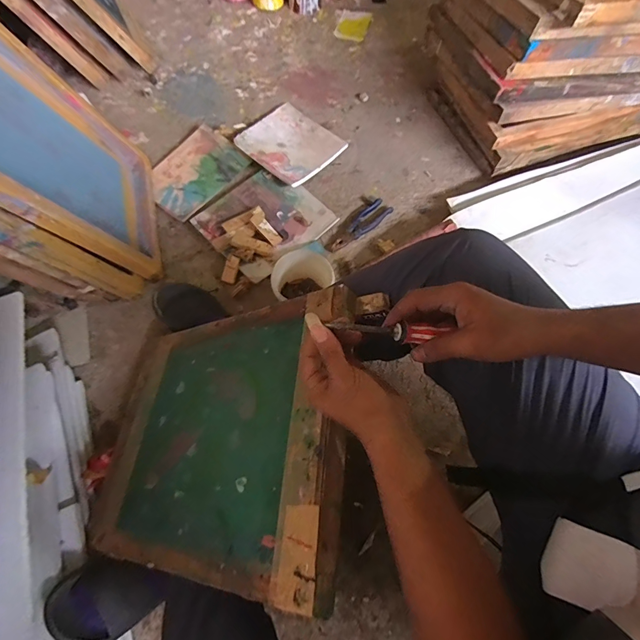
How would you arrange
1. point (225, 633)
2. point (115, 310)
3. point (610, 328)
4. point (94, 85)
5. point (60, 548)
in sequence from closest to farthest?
point (610, 328), point (225, 633), point (60, 548), point (115, 310), point (94, 85)

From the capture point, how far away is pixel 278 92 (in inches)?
41.72

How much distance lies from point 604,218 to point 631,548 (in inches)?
30.17

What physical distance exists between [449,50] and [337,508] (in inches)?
41.41

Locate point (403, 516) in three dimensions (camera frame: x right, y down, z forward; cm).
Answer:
(7.6, 17.8, 33.7)

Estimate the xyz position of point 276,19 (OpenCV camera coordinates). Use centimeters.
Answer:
(-13.5, -93.8, 116.0)

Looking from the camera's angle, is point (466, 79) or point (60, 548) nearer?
point (60, 548)

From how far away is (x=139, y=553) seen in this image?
1.669 ft

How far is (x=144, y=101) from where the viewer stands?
1032mm

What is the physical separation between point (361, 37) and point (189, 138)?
0.639 metres

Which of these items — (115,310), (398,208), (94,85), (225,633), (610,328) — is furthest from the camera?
(94,85)

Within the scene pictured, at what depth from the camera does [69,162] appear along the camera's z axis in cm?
73.3

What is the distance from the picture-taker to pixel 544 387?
0.422m

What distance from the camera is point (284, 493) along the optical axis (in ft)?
1.396

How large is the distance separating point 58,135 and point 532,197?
1.030 m

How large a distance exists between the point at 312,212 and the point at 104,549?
764 mm

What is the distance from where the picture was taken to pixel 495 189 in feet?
2.917

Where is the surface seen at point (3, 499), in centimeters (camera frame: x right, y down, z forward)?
(-41.2, 23.4, 48.4)

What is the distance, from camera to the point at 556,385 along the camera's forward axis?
42.2cm

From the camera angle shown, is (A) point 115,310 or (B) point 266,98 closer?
(A) point 115,310

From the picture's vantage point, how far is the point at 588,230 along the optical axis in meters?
0.811

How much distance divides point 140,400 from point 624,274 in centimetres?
99.6

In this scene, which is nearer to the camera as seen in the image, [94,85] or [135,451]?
[135,451]
